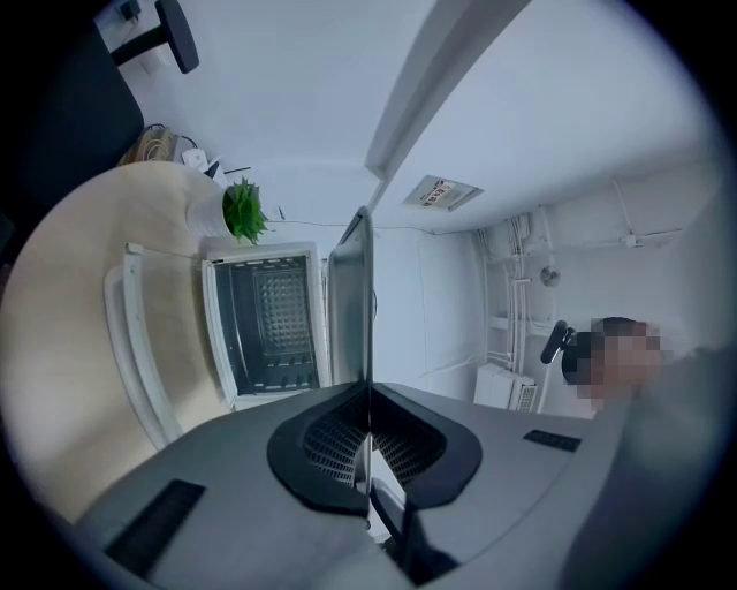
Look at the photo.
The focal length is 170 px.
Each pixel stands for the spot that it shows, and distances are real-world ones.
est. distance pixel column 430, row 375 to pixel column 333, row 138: 2.51 meters.
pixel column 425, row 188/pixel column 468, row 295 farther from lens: Pixel column 468, row 295.
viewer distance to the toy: Toy not visible.
